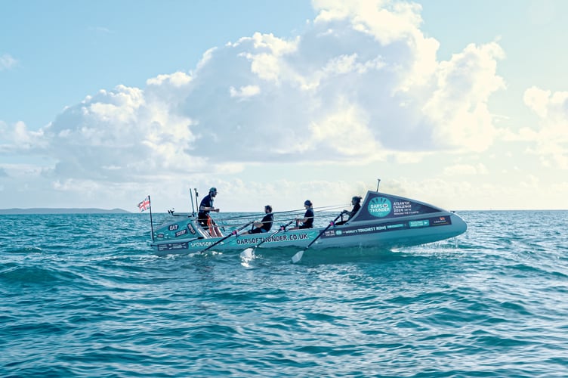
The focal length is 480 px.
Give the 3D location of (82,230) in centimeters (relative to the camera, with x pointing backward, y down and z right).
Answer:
(-4688, 399, -1951)

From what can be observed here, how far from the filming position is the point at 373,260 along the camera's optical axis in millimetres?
17500

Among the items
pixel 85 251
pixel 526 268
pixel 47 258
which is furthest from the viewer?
pixel 85 251

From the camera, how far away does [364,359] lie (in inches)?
291

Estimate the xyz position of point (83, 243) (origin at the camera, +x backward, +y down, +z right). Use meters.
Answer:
(-29.42, 3.29, -12.20)

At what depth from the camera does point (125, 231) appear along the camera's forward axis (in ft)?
145

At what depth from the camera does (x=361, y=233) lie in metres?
18.3

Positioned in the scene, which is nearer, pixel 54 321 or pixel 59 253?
pixel 54 321

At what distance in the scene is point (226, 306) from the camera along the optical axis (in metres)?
10.9

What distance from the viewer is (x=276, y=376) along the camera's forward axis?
6.73m

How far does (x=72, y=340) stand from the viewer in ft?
27.7

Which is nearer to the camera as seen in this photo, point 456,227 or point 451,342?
point 451,342

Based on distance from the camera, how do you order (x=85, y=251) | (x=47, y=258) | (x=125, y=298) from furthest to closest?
(x=85, y=251)
(x=47, y=258)
(x=125, y=298)

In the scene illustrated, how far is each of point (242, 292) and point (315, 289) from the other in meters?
1.93

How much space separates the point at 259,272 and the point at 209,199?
5.70 metres

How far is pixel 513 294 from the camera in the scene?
11.9 m

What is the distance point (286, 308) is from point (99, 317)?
3973 mm

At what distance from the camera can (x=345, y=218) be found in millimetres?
20438

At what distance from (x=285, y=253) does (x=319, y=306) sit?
8599 mm

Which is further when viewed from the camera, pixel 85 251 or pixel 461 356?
pixel 85 251

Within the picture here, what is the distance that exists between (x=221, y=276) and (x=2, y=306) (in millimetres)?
5922

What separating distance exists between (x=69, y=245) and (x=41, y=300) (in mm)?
16917

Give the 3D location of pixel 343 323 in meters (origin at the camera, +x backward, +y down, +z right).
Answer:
(-9.35, 2.61, 1.15)
